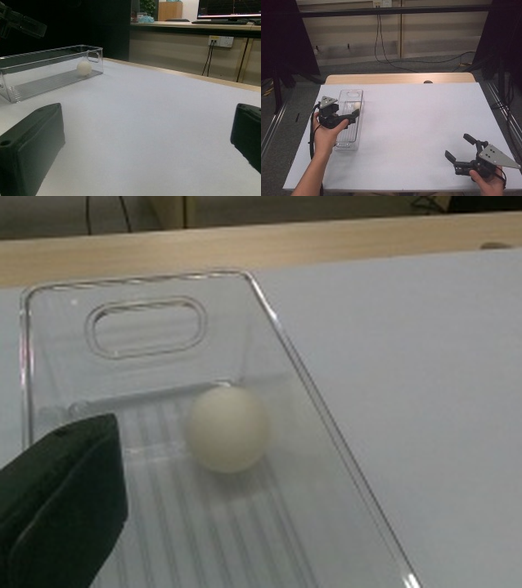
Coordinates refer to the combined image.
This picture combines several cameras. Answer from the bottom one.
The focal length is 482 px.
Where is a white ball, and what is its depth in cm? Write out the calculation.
Position in the image: (229, 429)
Opposite edges: (227, 385), (227, 473)
Span in pixels = 473 − 385 = 88 px
Actual span ≈ 4.2 cm
Distance = focal length × actual span ÷ span in pixels = 482 × 4.2 ÷ 88 = 23.0 cm
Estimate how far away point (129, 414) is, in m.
0.25
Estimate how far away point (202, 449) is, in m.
0.22
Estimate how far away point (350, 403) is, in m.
0.28
